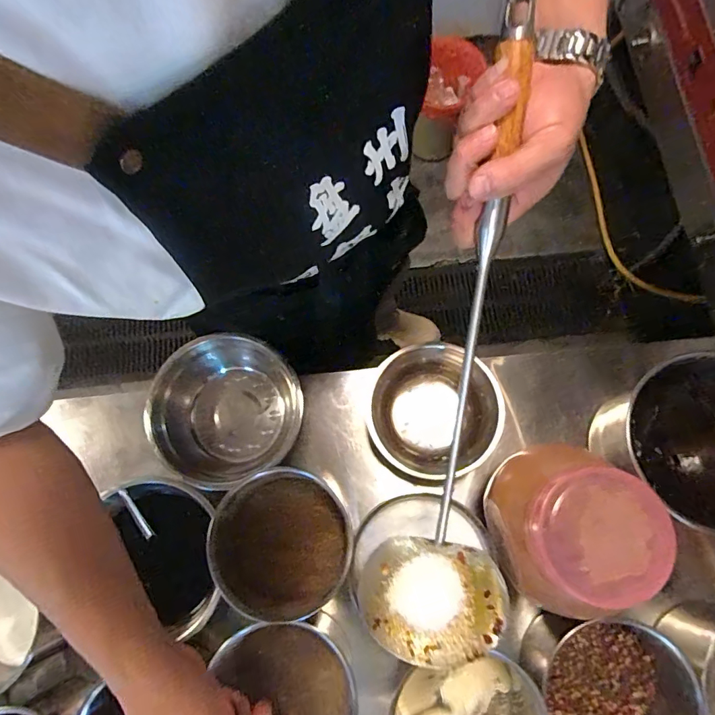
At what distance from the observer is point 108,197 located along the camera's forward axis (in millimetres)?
228

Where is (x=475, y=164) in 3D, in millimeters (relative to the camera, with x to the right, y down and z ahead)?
(73, -118, 278)

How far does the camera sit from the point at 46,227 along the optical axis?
219 mm

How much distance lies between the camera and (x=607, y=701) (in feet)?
1.419

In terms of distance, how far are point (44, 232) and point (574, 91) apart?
30.1cm

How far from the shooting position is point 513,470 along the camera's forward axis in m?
0.488

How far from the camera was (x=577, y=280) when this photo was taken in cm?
121.7

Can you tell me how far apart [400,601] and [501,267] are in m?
1.097

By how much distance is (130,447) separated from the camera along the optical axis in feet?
1.831

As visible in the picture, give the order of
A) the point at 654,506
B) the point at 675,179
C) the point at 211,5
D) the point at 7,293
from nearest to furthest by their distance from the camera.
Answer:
the point at 211,5, the point at 7,293, the point at 654,506, the point at 675,179

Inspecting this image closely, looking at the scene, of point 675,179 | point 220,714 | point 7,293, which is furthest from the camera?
point 675,179

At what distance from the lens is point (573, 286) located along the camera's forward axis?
121.6 cm

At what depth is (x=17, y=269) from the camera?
0.744 feet

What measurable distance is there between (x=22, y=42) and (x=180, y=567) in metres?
0.598

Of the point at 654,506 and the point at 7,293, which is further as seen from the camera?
the point at 654,506

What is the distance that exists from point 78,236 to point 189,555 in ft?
1.708

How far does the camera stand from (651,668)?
43.5cm

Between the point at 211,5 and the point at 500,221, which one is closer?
the point at 211,5

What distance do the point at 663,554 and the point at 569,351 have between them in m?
0.873

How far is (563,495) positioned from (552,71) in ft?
1.052

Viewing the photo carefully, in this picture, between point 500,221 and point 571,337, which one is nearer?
point 500,221

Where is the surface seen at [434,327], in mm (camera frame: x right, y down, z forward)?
(221, -79, 1247)

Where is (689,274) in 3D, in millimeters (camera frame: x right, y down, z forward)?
(653, -159, 863)
